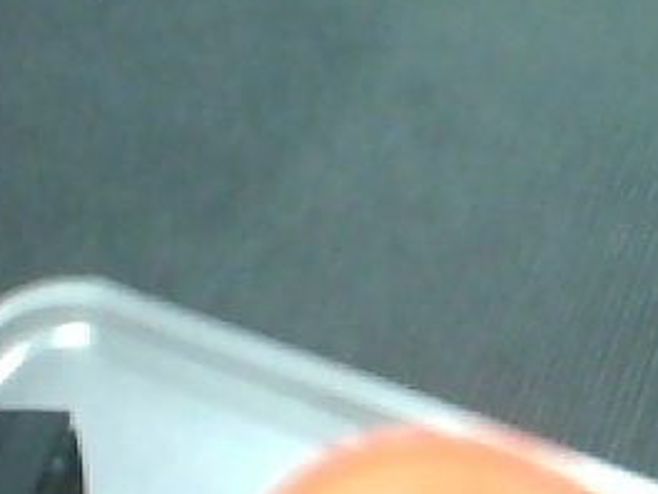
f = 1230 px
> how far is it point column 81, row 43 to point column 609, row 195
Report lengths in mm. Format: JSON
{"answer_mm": 165}
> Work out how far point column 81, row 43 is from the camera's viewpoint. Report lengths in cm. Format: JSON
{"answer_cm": 37.3}
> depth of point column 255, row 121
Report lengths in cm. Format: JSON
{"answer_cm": 34.4}
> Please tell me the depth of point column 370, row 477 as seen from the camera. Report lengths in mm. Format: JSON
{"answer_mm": 138}
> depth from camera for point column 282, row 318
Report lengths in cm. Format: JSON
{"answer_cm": 28.1}
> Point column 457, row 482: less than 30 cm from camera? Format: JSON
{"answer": true}
